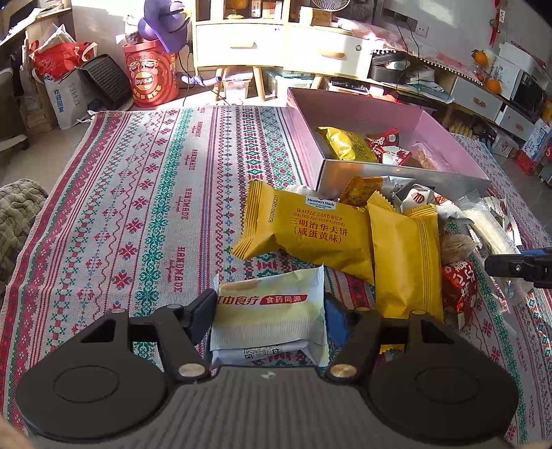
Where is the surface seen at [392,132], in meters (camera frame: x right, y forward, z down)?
(0.149, 0.266, -0.125)

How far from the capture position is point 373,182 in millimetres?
195

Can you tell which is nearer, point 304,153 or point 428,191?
point 428,191

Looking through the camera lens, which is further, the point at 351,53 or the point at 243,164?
the point at 351,53

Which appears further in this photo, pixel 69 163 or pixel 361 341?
pixel 69 163

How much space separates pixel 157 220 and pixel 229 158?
11.3 cm

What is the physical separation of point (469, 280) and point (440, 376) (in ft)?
0.512

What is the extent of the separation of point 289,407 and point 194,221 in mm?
192

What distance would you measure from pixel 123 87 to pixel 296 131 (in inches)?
48.59

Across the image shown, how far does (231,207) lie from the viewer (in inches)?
9.22

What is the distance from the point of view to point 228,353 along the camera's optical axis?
0.128 meters

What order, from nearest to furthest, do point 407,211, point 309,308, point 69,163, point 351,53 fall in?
point 309,308
point 407,211
point 69,163
point 351,53

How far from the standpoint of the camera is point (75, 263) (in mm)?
178

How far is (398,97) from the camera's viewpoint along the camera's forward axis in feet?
3.422

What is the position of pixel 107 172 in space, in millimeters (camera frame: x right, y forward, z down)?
(-187, 252, -75)

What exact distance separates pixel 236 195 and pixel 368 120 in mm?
278

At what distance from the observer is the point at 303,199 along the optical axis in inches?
7.42

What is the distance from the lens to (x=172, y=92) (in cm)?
106.4

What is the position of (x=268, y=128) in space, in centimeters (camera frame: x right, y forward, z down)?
(0.1, 33.0, -14.7)

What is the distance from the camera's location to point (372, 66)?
36.47 inches

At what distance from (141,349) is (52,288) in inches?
4.15

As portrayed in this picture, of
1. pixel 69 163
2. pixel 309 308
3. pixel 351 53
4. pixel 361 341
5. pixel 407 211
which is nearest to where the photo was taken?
pixel 361 341

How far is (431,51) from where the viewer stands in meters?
0.840
